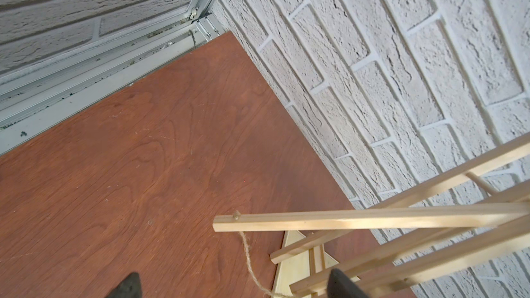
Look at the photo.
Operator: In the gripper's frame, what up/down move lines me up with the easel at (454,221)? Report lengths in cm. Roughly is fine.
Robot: 3 down
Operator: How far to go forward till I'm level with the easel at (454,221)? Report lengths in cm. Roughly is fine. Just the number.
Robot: 6
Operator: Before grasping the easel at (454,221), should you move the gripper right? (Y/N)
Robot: Y
